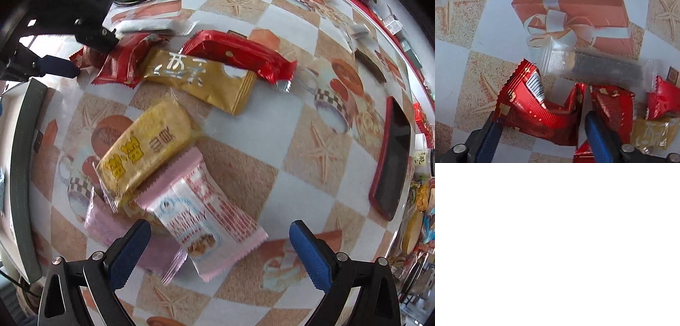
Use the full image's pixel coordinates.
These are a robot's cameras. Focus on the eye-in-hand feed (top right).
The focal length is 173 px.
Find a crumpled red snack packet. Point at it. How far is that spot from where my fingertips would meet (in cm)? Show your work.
Where the fingertips would meet: at (543, 115), depth ≈ 13.1 cm
Crumpled red snack packet: at (538, 107), depth ≈ 10.1 cm
Forward = object depth - fingertip depth = 10.1 - 13.1 = -3.0 cm
Right of the fingertips ≈ -0.3 cm
Down from the fingertips ≈ -1.3 cm
Distance = √(forward² + right² + down²) = √((-3.0)² + (-0.3)² + (-1.3)²) = 3.3 cm
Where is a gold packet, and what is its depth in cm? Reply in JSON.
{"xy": [651, 132], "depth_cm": 12.8}
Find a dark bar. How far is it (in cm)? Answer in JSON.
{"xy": [592, 66], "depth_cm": 11.7}
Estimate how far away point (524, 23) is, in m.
0.120
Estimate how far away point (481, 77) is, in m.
0.119
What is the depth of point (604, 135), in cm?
8.6
